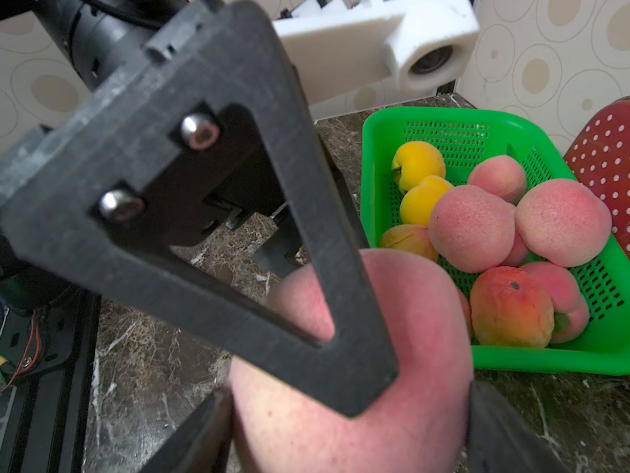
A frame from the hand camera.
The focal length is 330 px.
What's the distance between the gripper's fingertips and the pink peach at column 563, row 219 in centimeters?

29.4 cm

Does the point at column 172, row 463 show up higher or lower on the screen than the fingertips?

lower

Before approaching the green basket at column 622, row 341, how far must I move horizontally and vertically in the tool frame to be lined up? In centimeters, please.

23.3 cm right / 13.1 cm down

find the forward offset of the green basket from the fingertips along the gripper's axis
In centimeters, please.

14.7 cm

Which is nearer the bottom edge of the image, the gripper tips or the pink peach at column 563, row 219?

the gripper tips

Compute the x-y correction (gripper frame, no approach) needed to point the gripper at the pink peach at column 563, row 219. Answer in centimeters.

19.7 cm right / 5.4 cm down

